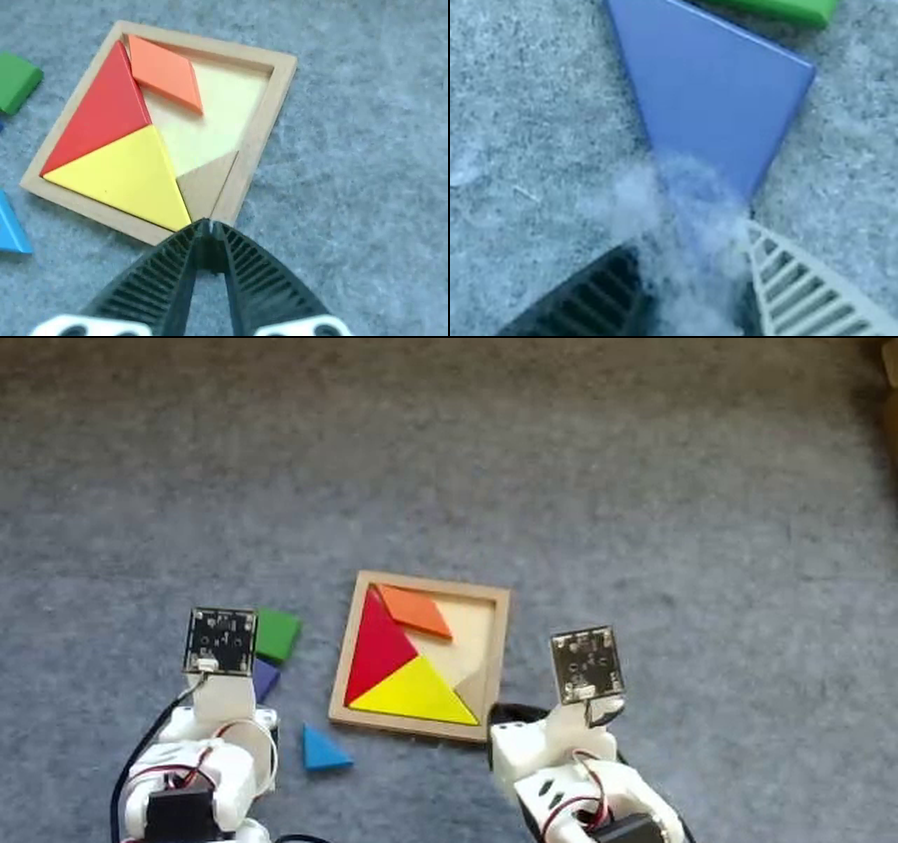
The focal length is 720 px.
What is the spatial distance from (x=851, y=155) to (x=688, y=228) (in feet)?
0.12

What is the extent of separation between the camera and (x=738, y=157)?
127 mm

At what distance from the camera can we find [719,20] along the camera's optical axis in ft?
0.43

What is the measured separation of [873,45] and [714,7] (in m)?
0.03

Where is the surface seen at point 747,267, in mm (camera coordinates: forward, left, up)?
(117, -12, -16)

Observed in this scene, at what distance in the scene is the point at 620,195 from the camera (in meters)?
0.13

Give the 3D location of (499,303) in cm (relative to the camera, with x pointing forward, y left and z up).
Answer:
(14.0, 3.3, -2.6)

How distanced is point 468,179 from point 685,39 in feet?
0.17

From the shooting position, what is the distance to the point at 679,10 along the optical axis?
0.13m

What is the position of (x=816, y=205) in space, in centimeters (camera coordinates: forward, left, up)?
(13.4, -2.7, -0.7)

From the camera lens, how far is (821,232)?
0.437 feet

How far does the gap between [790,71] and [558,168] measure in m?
0.05

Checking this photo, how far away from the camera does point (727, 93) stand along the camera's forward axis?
0.13 metres

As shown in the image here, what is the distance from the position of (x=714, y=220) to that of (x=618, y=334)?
25mm

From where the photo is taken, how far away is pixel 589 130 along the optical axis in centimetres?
14.1

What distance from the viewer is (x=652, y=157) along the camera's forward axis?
127 mm

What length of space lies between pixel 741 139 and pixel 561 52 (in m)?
0.04

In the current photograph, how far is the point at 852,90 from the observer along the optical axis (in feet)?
0.44
